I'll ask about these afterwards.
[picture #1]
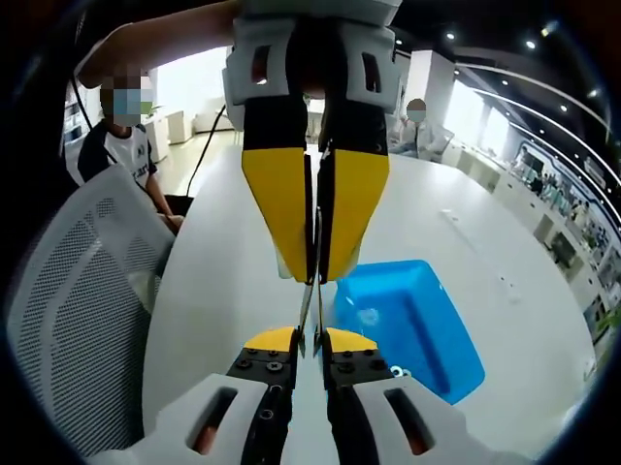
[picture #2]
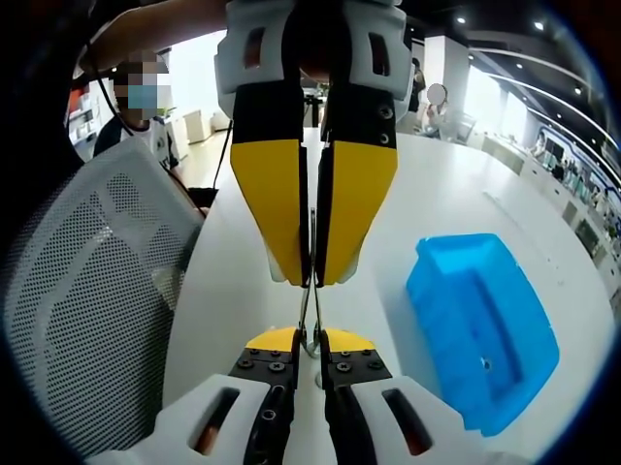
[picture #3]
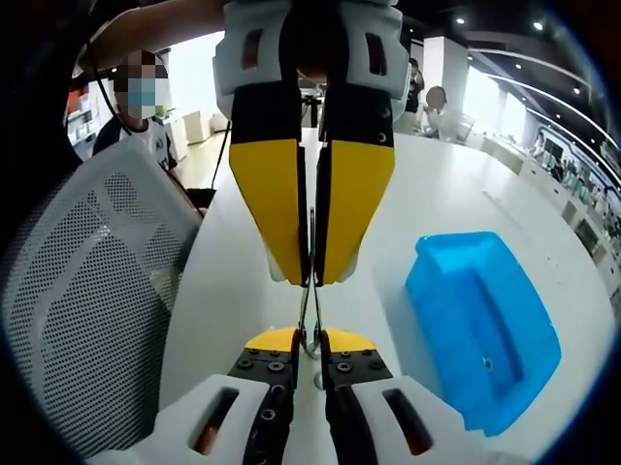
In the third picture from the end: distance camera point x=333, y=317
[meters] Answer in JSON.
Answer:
{"answer_m": 0.215}
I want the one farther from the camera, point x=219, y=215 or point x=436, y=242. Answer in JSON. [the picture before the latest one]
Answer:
{"answer": "point x=219, y=215"}
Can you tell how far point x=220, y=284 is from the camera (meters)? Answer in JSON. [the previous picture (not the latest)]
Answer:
{"answer_m": 0.181}
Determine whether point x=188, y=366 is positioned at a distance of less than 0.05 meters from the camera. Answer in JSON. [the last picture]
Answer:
{"answer": false}
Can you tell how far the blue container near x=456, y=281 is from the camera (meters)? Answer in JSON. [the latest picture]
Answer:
{"answer_m": 0.175}
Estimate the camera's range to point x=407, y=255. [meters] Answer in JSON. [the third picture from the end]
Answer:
{"answer_m": 0.309}
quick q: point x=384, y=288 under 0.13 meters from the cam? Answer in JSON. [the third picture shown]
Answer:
{"answer": false}
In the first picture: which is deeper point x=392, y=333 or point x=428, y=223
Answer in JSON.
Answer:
{"answer": "point x=428, y=223"}
